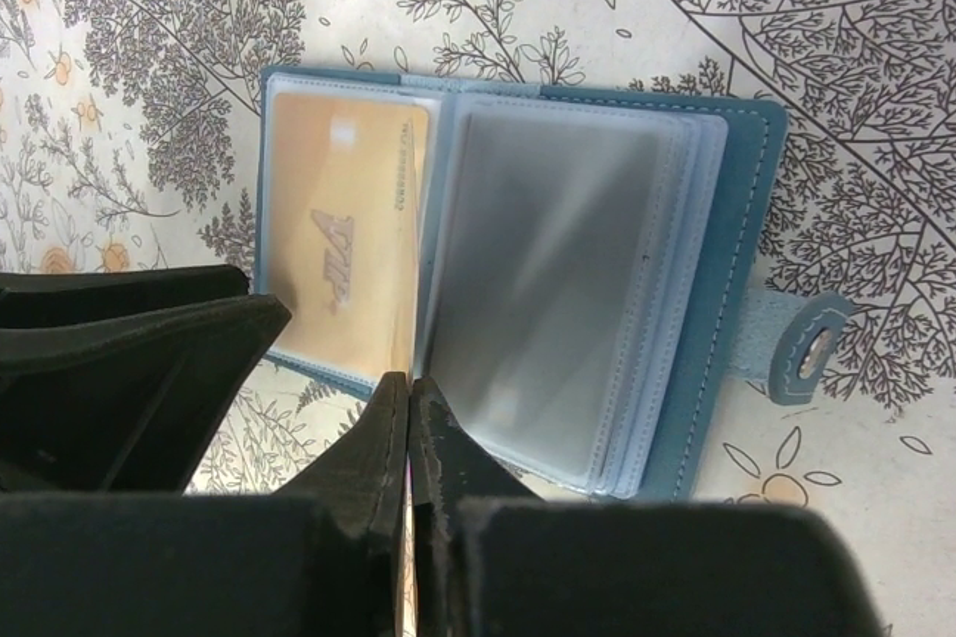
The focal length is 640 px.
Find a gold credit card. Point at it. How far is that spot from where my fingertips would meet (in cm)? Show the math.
Where the fingertips would meet: at (411, 391), depth ≈ 14.9 cm
Gold credit card: at (345, 157), depth ≈ 19.3 cm
Forward = object depth − fingertip depth = 19.3 − 14.9 = 4.4 cm
Right of the fingertips ≈ -2.0 cm
Down from the fingertips ≈ -6.5 cm
Distance = √(forward² + right² + down²) = √(4.4² + (-2.0)² + (-6.5)²) = 8.1 cm
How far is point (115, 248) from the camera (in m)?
0.289
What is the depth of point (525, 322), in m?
0.170
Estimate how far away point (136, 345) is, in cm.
16.9
